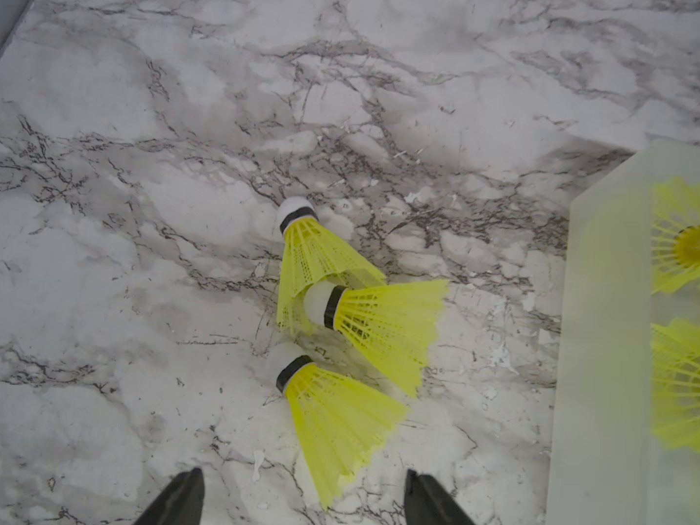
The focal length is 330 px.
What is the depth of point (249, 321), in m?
0.21
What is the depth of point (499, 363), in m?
0.21
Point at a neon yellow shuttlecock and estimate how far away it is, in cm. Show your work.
Pixel: (690, 234)
Edges: (691, 186), (691, 280)
Size in the image = 280 - 186 = 94 px
Physical size ≈ 4.9 cm
Distance from the camera = focal length · physical size / size in the image = 330 · 4.9 / 94 = 17.2 cm
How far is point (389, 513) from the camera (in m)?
0.19
